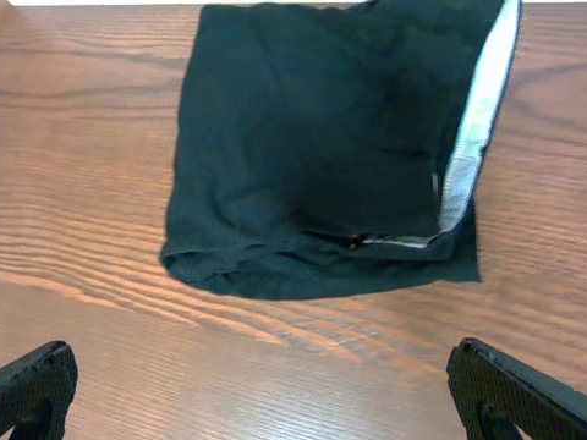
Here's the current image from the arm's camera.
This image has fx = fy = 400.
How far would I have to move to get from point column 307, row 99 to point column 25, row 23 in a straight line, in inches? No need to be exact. about 17 in
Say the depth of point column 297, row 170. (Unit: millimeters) about 308 mm
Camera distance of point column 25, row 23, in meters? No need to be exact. about 0.49 m
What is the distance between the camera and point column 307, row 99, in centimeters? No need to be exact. about 33 cm
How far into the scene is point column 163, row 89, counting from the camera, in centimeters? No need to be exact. about 42 cm
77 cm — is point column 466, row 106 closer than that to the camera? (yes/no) yes
